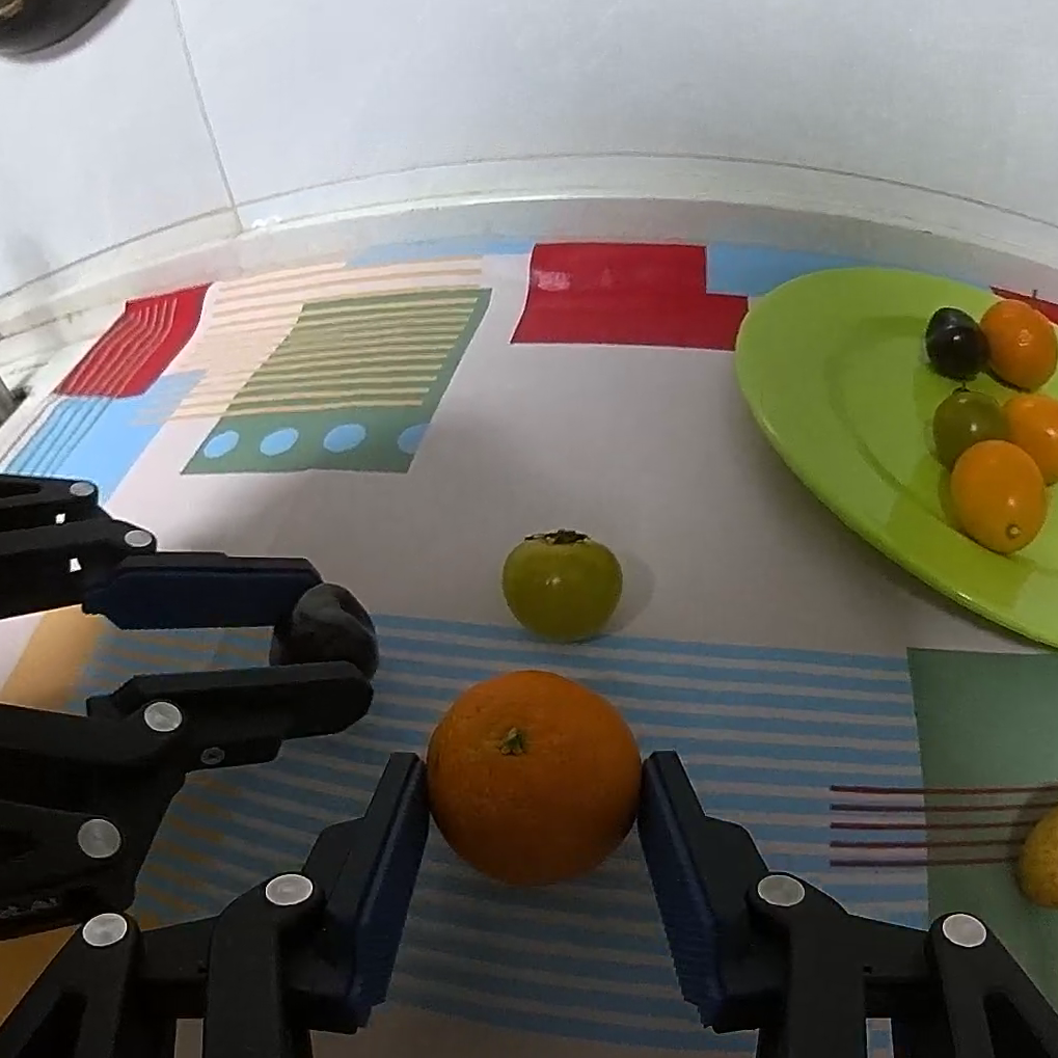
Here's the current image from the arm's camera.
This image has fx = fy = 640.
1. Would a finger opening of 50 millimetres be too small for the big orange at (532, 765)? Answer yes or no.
no
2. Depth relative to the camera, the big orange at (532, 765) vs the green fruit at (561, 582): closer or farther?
closer
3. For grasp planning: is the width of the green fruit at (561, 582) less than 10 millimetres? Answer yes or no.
no
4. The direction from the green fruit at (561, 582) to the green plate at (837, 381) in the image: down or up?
up
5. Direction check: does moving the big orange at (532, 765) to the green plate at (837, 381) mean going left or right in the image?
right
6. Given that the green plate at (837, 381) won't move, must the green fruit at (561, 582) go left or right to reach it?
right
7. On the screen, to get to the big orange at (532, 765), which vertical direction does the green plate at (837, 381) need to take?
down
